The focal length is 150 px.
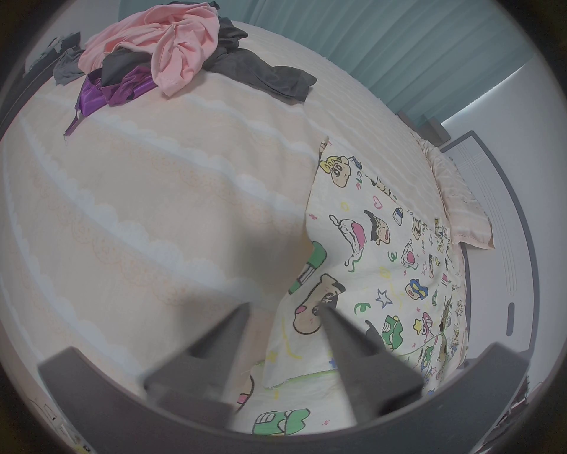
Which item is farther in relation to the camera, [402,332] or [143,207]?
[402,332]

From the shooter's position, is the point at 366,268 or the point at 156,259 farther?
the point at 366,268

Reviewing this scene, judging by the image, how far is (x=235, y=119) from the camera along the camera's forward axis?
140mm

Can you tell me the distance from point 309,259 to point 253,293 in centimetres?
5.1

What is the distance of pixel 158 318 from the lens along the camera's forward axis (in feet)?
0.225

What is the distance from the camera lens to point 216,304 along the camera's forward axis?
86 mm

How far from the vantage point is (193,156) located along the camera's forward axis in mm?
110

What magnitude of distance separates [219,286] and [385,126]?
0.629 metres

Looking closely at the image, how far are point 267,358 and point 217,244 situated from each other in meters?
0.085

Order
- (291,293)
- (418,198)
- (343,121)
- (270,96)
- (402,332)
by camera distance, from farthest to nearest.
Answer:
(418,198) → (343,121) → (270,96) → (402,332) → (291,293)

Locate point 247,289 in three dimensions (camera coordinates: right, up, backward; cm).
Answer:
(-2.3, -4.2, -9.6)

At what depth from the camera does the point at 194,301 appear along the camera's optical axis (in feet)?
0.267

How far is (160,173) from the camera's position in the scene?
0.311 feet

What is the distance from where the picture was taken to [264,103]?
16.9cm

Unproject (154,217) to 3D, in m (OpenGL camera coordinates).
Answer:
(-0.088, 0.006, -0.085)

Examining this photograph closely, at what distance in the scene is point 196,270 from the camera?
87 millimetres

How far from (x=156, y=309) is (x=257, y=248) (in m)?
0.079

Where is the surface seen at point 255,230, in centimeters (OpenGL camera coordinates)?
(-2.0, -0.3, -11.2)

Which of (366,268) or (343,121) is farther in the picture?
(343,121)

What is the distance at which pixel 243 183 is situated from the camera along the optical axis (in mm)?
120

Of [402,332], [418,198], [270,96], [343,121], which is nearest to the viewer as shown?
[402,332]

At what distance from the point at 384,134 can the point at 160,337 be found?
1.899 ft

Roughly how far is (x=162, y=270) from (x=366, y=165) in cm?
28.0
